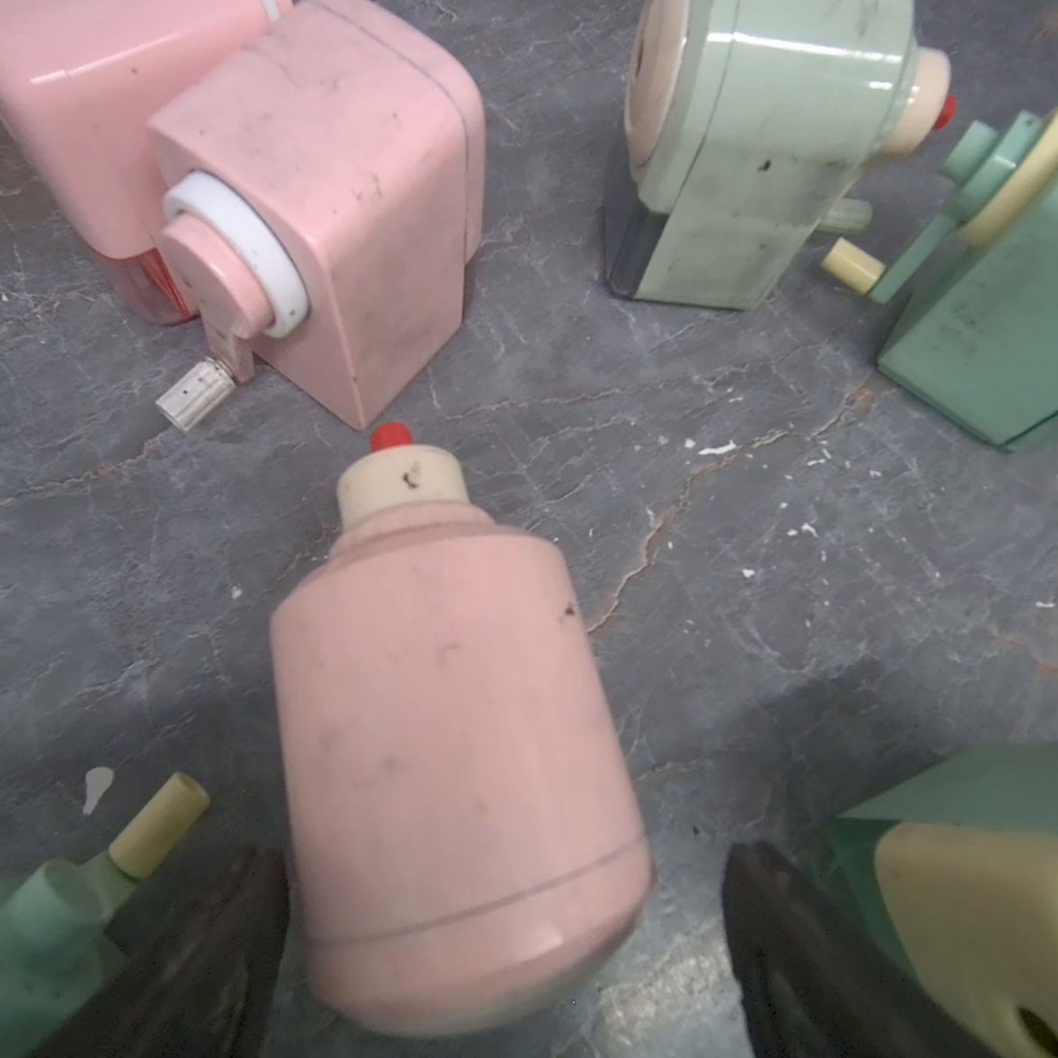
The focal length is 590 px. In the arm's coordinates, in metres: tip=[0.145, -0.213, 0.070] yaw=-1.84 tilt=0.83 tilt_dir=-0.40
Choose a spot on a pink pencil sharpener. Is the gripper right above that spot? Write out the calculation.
Pink pencil sharpener: pixel (448, 776)
Going straight down, the gripper lands at: (502, 866)
Gap right in the image ≈ -0.010 m
Gap up in the image ≈ 0.013 m
Image right, in the arm's axes = (cos(yaw), sin(yaw)) = (cos(-1.84), sin(-1.84)) = (-0.266, -0.964)
Image up, in the arm's axes = (-sin(yaw), cos(yaw)) = (0.964, -0.266)
Move = gap right · image right + gap up · image up = -0.010 · (-0.266, -0.964) + 0.013 · (0.964, -0.266) = (0.015, 0.006) m
Target = tip + move = (0.145, -0.213) + (0.015, 0.006) = (0.160, -0.207) m
Length of the move = √(0.015² + 0.006²) = 0.016 m
Lined up (within 0.02 m)? 0.016 < 0.02, so yes
